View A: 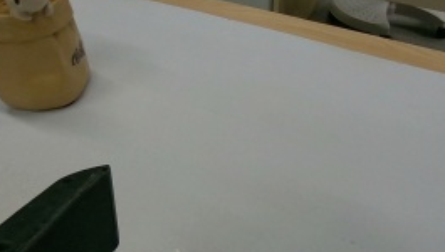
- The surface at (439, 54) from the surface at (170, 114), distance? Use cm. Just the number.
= 32.6
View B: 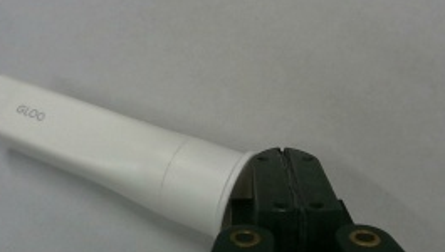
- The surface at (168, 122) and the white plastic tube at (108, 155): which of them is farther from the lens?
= surface at (168, 122)
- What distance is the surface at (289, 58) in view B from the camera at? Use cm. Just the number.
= 13.5
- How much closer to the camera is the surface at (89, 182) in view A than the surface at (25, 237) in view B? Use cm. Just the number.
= 3.6
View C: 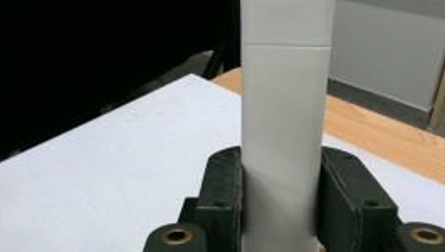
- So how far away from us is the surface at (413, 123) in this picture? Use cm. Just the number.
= 133.1
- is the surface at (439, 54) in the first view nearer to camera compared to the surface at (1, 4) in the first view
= no
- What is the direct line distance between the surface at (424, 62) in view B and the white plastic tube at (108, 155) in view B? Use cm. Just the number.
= 11.0
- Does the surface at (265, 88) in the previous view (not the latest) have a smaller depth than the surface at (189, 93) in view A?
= yes
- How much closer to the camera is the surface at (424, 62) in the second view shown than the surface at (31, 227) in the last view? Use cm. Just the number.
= 17.2
